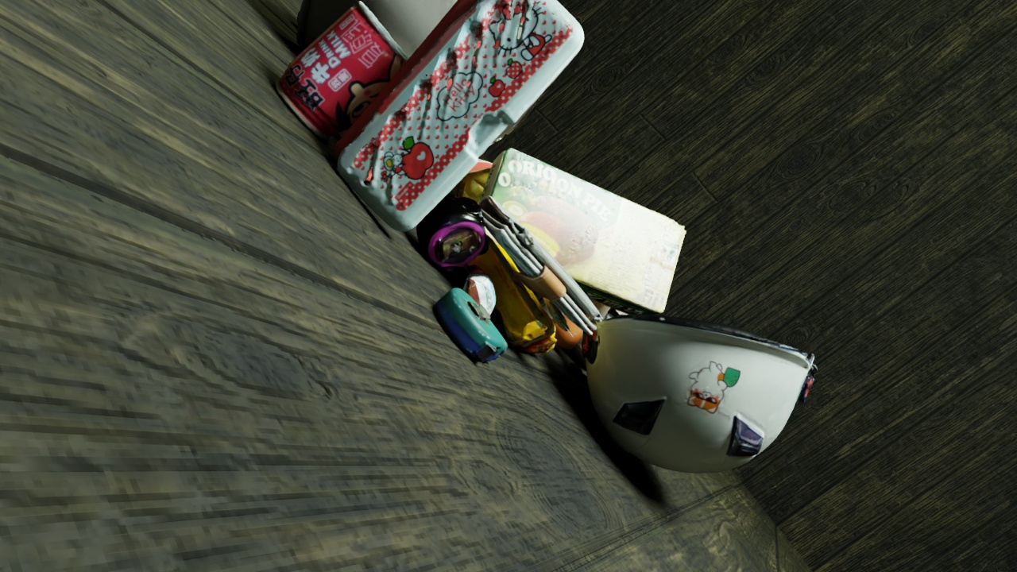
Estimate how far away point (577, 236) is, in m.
0.81
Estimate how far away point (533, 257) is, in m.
0.63
